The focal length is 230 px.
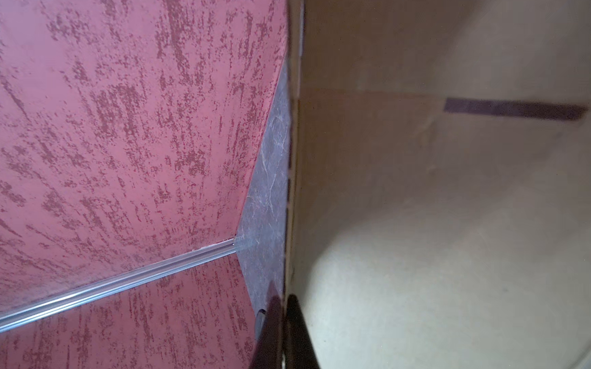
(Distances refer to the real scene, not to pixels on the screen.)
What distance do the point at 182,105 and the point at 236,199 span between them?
1.030ft

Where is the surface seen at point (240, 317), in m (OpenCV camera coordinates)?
(-0.167, 0.373, 0.692)

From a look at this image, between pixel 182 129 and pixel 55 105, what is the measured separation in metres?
0.14

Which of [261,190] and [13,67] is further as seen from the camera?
[261,190]

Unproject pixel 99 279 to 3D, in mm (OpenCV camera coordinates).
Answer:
(-527, 238, 587)

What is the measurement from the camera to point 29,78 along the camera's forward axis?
0.20 meters

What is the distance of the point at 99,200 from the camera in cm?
36.2

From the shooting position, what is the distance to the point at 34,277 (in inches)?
17.74

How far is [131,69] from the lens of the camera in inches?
9.25

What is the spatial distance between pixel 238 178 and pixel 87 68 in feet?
1.05

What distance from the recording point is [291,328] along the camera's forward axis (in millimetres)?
75

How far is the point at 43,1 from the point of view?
0.17m

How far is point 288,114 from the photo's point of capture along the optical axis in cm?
30.0

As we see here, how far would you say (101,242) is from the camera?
1.503 ft

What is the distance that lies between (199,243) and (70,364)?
1.232 feet

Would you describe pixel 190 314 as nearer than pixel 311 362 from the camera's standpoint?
No

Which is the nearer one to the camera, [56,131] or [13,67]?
[13,67]
